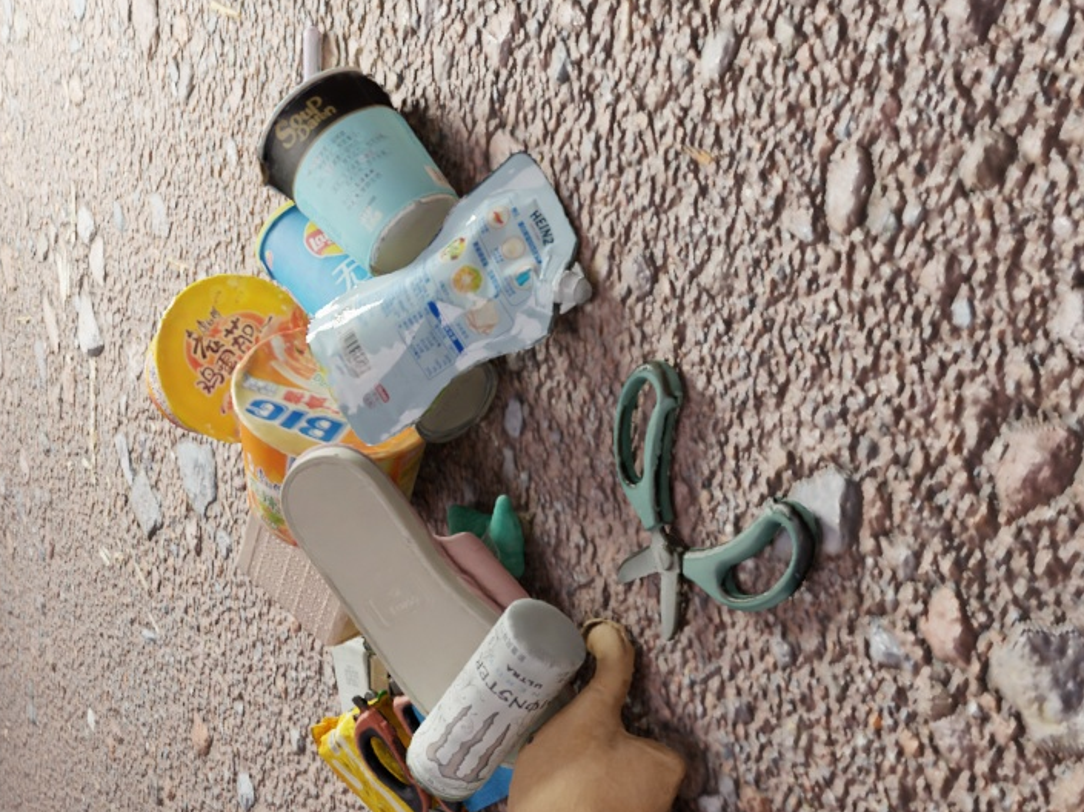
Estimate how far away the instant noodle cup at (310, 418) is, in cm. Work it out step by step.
Opposite edges: (251, 349), (409, 494)
Actual span parallel to the image plane ≈ 15.7 cm
Span in pixels = √((409 - 251)² + (494 - 349)²) = 214 px
Focal length ≈ 1410 px
Distance = focal length · actual span / span in pixels = 1410 · 15.7 / 214 = 103.4 cm
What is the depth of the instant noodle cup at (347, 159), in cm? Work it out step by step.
Opposite edges: (282, 100), (437, 233)
Actual span parallel to the image plane ≈ 14.0 cm
Span in pixels = √((437 - 282)² + (233 - 100)²) = 204 px
Distance = focal length · actual span / span in pixels = 1410 · 14.0 / 204 = 96.8 cm
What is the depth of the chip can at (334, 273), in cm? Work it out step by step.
Opposite edges: (271, 214), (479, 422)
Actual span parallel to the image plane ≈ 20.8 cm
Span in pixels = √((479 - 271)² + (422 - 214)²) = 294 px
Distance = focal length · actual span / span in pixels = 1410 · 20.8 / 294 = 99.8 cm
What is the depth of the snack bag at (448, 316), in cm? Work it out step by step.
Opposite edges: (333, 397), (566, 211)
Actual span parallel to the image plane ≈ 19.0 cm
Span in pixels = √((566 - 333)² + (397 - 211)²) = 298 px
Distance = focal length · actual span / span in pixels = 1410 · 19.0 / 298 = 89.9 cm
